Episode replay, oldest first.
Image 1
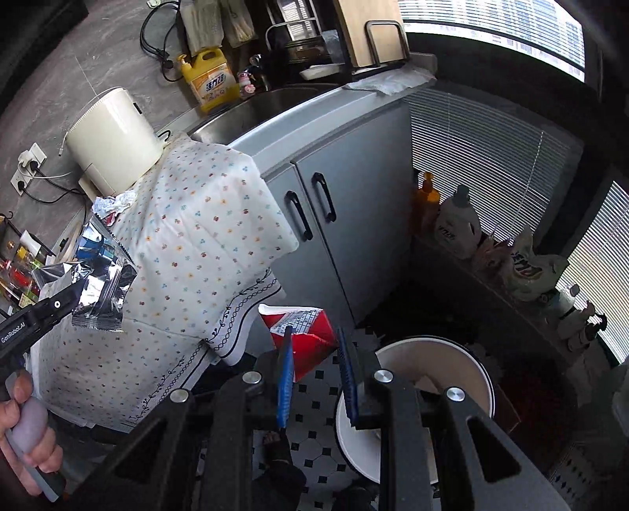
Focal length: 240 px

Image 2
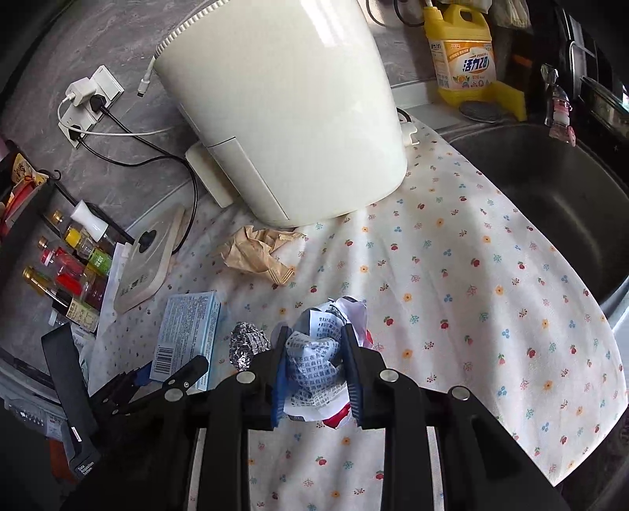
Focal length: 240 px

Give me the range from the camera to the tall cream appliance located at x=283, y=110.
The tall cream appliance located at x=283, y=110 sits about 0.16 m away.

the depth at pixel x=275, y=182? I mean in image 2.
Its depth is about 0.22 m.

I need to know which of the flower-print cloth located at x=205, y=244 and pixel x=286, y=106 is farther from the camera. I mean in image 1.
Pixel x=286, y=106, I'd say.

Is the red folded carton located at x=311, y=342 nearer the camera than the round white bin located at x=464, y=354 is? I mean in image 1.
Yes

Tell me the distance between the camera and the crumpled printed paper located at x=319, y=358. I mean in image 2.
It's roughly 0.10 m from the lens.

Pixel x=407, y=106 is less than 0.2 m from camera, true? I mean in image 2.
No

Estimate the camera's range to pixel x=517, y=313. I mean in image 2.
Maybe 0.13 m.

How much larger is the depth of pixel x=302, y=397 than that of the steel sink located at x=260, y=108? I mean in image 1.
Close to 0.37 m.

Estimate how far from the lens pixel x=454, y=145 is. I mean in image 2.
0.29 m from the camera.

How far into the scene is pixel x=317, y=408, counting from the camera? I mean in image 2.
Around 0.10 m.

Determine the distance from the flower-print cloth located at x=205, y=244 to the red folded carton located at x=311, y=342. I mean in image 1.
Roughly 0.26 m in a straight line.

